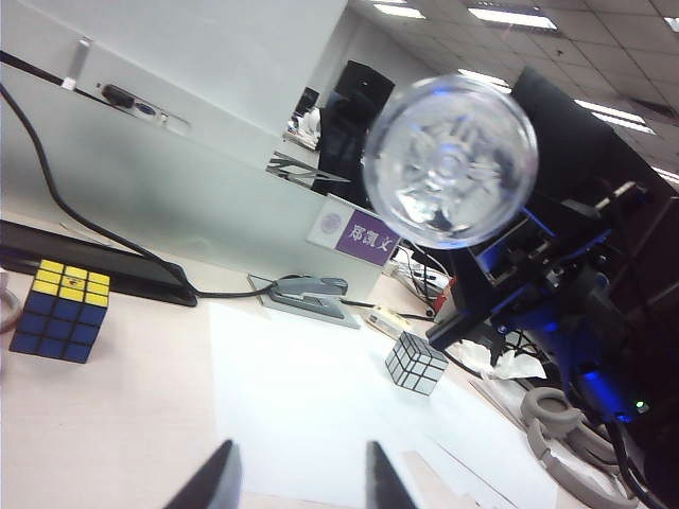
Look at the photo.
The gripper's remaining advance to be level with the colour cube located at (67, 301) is 25.3 cm.
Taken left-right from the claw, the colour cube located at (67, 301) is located 21.7 cm left.
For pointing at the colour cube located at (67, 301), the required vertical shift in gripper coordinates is down.
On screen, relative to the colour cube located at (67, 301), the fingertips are lower.
